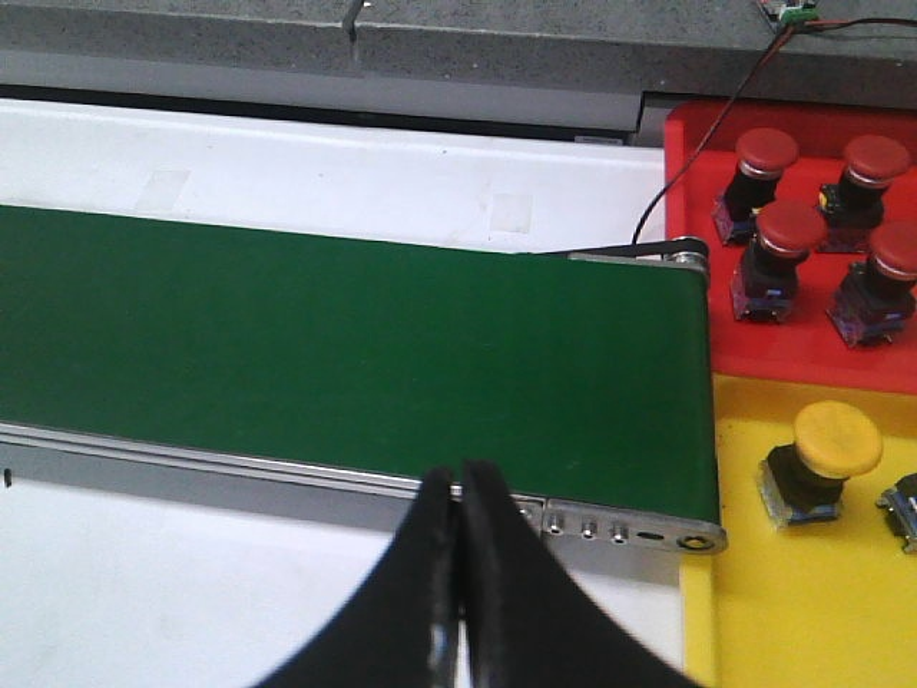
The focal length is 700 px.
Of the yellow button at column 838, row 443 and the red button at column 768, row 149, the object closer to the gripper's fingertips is the yellow button.
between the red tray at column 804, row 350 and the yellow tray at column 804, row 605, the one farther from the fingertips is the red tray.
